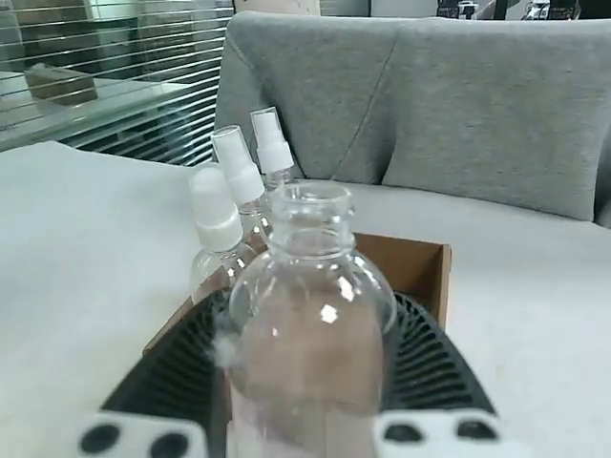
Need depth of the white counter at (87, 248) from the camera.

428 mm.

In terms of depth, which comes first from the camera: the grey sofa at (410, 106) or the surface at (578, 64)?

The surface at (578, 64).

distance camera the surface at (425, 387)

85 mm.

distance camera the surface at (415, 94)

451 mm.

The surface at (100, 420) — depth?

74 mm.

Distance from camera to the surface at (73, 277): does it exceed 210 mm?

Yes.

